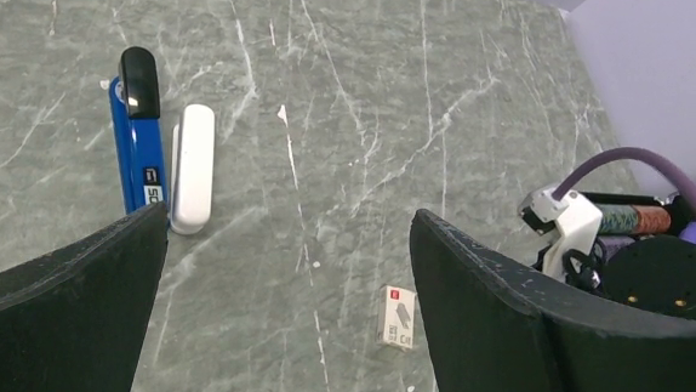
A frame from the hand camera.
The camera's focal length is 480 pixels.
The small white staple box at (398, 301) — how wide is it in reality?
3.4 cm
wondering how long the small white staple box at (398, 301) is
5.3 cm
